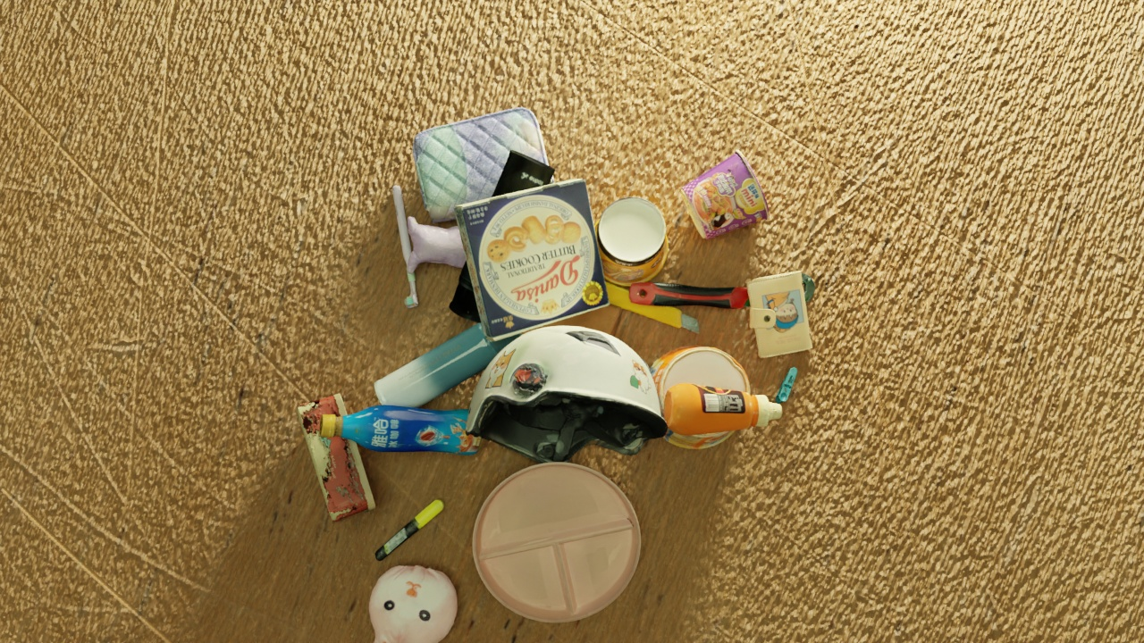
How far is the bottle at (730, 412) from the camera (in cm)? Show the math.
Edges: (663, 409), (782, 409)
Physical span: about 15.2 cm
Span in pixels = 782 - 663 = 119 px
Focal length: about 820 px
Distance = focal length * physical span / span in pixels = 820 * 15.2 / 119 = 104.7 cm
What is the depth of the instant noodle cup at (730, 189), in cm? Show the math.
Edges: (688, 212), (758, 180)
Physical span: about 11.0 cm
Span in pixels = sqrt((758 - 688)^2 + (212 - 180)^2) = 77 px
Distance = focal length * physical span / span in pixels = 820 * 11.0 / 77 = 117.1 cm
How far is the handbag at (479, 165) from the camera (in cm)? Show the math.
Edges: (418, 181), (545, 149)
Physical span: about 19.4 cm
Span in pixels = sqrt((545 - 418)^2 + (181 - 149)^2) = 131 px
Distance = focal length * physical span / span in pixels = 820 * 19.4 / 131 = 121.4 cm
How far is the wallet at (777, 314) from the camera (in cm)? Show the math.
Edges: (780, 273), (780, 355)
Physical span: about 11.7 cm
Span in pixels = 355 - 273 = 82 px
Distance = focal length * physical span / span in pixels = 820 * 11.7 / 82 = 117.0 cm
